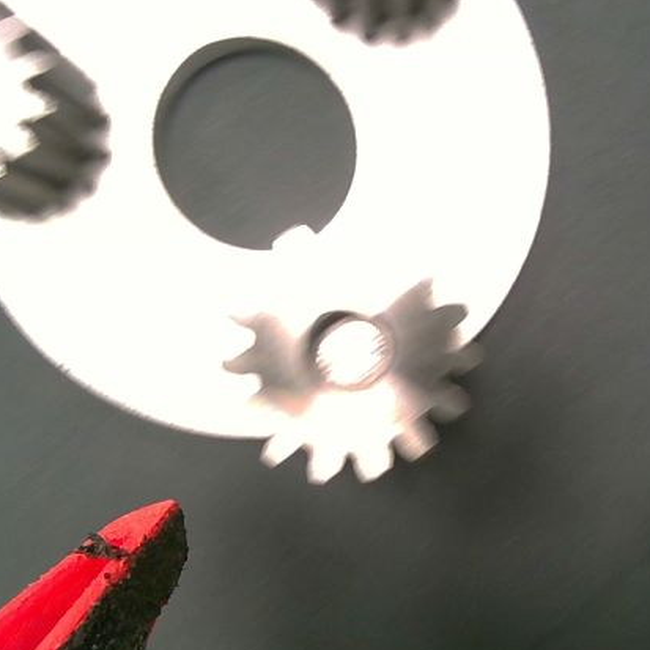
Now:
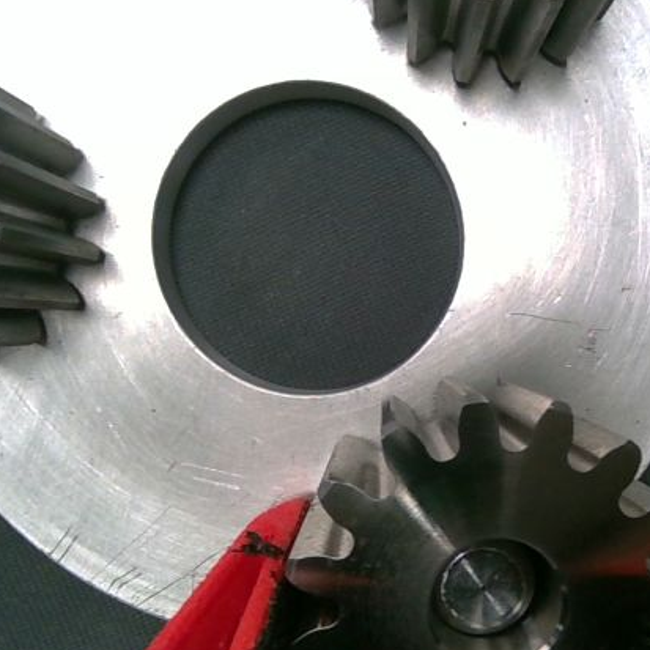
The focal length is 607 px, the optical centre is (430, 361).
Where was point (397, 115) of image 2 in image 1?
[315, 64]
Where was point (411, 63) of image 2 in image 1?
[333, 21]
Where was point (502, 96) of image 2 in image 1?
[390, 48]
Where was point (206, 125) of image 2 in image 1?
[187, 65]
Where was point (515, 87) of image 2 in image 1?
[404, 39]
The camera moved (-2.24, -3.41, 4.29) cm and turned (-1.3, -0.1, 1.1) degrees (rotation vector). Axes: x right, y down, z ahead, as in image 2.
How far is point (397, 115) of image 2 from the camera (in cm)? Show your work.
In image 1: (315, 64)
Lens distortion: small
Without the rotation = (315, 64) rotated by (1.3, 0.1, -1.1) degrees = (309, 49)
Parallax in x = 309 - 397 = -88 px
Pixels from centre = 309 - 430 = -121 px
Depth = (focal length * move right - pixels from centre * move ahead) / parallax = (607 * (-2.24) - (-121) * 4.29) / (-88) = (-1359.68 - (-519.09)) / (-88) = -840.59 / (-88) = 9.6 cm
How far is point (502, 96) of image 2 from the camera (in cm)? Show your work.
In image 1: (390, 48)
Lens distortion: small
Without the rotation = (390, 48) rotated by (1.3, 0.1, -1.1) degrees = (384, 31)
Parallax in x = 384 - 502 = -118 px
Pixels from centre = 384 - 430 = -46 px
Depth = (focal length * move right - pixels from centre * move ahead) / parallax = (607 * (-2.24) - (-46) * 4.29) / (-118) = (-1359.68 - (-197.34)) / (-118) = -1162.34 / (-118) = 9.9 cm
